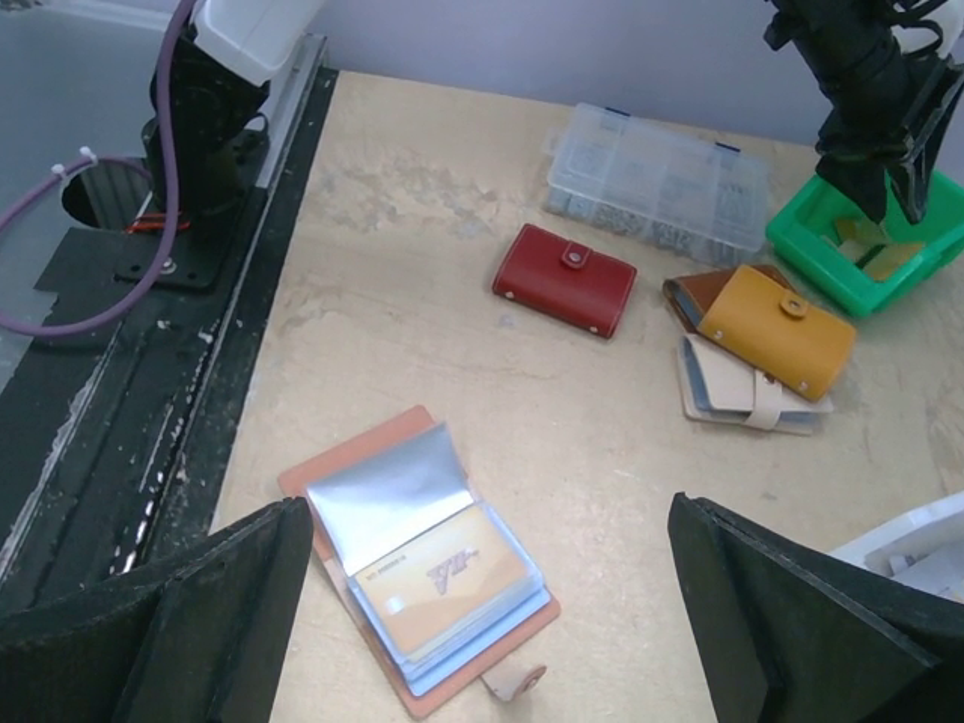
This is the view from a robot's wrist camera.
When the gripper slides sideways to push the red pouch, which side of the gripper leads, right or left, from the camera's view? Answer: right
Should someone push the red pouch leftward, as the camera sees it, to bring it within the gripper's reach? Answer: yes
